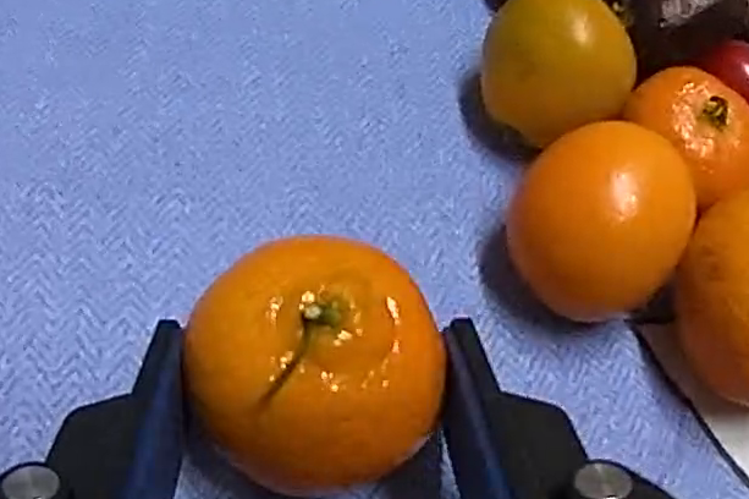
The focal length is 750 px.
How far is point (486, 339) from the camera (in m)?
0.14
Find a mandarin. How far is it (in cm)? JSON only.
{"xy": [314, 363], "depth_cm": 9.8}
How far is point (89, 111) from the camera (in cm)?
15.9
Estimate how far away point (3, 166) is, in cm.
14.7
